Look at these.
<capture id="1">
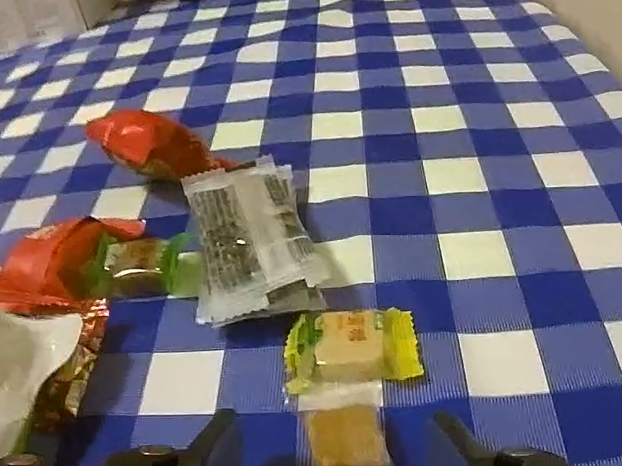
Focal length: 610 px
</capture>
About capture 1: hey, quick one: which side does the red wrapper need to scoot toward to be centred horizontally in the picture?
right
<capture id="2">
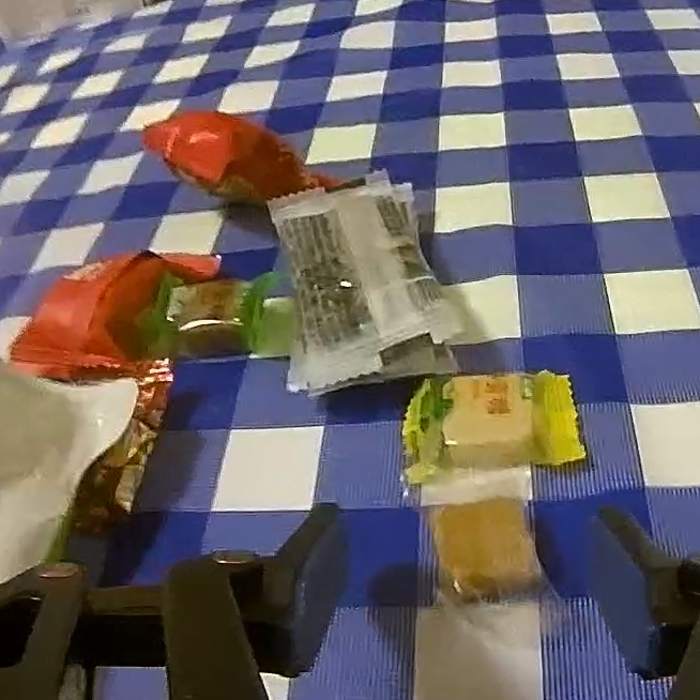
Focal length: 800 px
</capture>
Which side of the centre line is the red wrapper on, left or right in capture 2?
left
